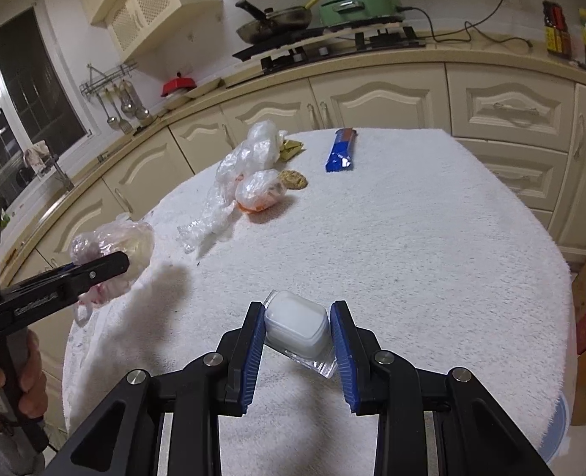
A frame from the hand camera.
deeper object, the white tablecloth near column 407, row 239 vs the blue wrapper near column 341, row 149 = the blue wrapper
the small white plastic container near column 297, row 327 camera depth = 11 centimetres
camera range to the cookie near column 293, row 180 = 28 centimetres
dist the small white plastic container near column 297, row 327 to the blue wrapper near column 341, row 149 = 24 centimetres
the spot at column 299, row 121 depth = 80 centimetres
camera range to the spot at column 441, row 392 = 6 centimetres
